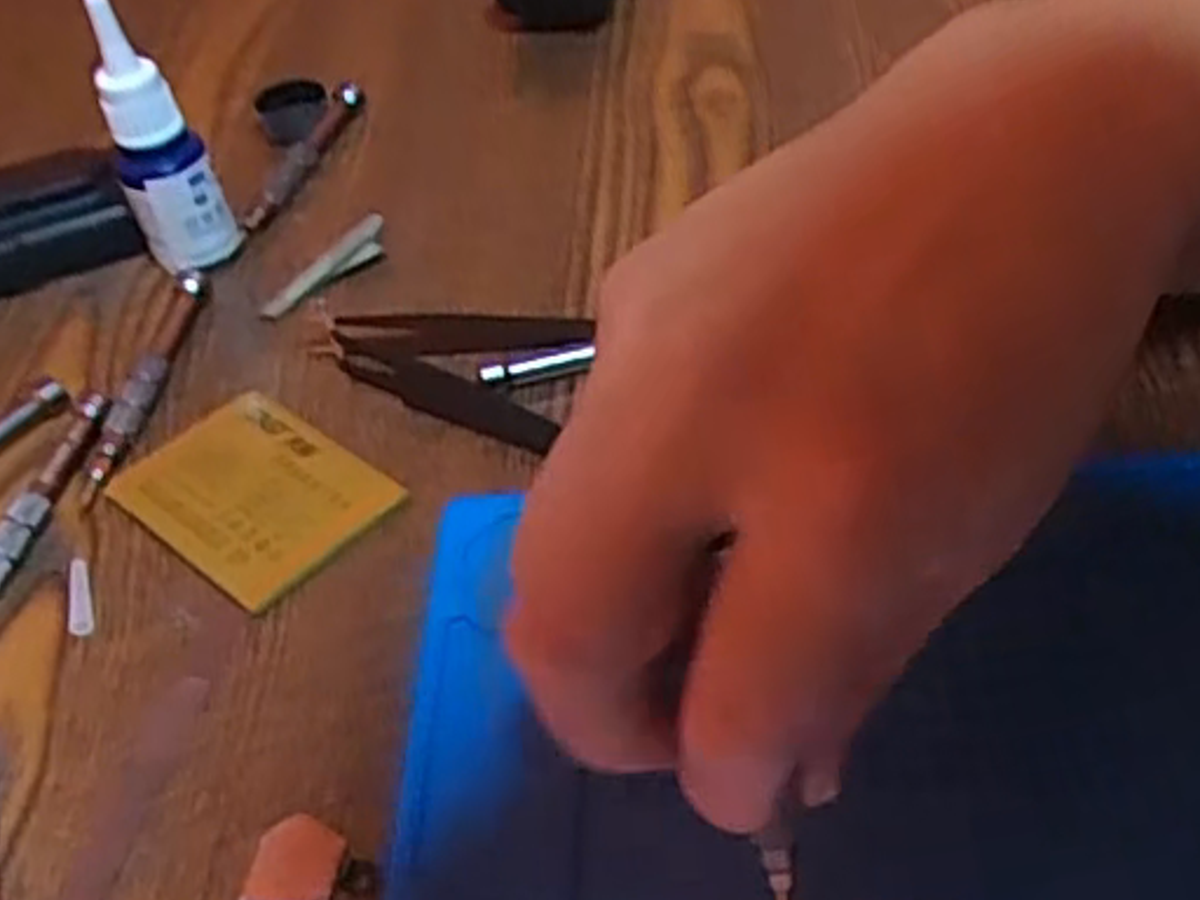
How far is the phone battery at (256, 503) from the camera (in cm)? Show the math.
Endpoints: (105, 490), (407, 494)
True size ≈ 8.7 cm
Apparent size = √((407 - 105)² + (494 - 490)²) = 302 px
Focal length ≈ 1330 px
Distance from the camera = focal length · true size / apparent size = 1330 · 8.7 / 302 = 38.3 cm
